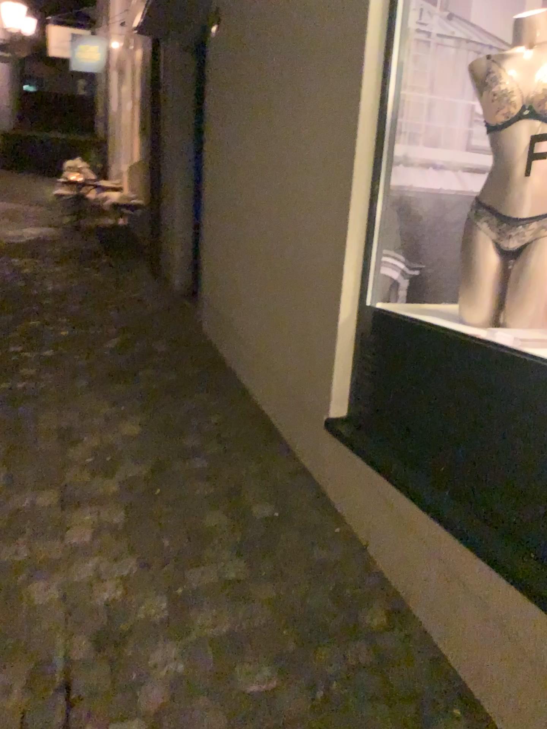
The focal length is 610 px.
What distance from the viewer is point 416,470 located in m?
1.90

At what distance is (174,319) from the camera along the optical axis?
15.6ft

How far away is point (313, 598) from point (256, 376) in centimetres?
148

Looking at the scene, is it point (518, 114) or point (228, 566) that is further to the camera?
point (228, 566)

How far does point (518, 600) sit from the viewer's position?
1397mm

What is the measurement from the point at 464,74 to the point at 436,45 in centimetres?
15

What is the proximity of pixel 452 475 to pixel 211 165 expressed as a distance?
3.02 m

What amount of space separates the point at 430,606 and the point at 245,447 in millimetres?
1285

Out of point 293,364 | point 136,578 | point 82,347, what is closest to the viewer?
point 136,578

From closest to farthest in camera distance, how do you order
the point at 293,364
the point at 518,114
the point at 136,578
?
the point at 518,114
the point at 136,578
the point at 293,364

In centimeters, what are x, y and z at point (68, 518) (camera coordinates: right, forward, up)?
(-74, 221, -59)

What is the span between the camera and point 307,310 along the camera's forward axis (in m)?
2.53

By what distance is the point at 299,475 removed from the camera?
2.61 meters

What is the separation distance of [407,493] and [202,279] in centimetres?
297

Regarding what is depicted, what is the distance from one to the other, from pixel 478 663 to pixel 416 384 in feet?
2.63

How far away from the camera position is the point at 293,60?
2.69m

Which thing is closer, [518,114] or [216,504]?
[518,114]

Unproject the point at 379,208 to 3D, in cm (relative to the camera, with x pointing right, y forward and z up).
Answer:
(39, 224, 55)

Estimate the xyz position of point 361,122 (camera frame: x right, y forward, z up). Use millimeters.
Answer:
(315, 2143, 826)

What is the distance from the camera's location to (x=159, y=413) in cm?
314

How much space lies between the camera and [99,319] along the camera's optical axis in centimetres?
460

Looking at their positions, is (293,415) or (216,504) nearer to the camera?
(216,504)

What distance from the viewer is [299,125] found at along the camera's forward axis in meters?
2.62
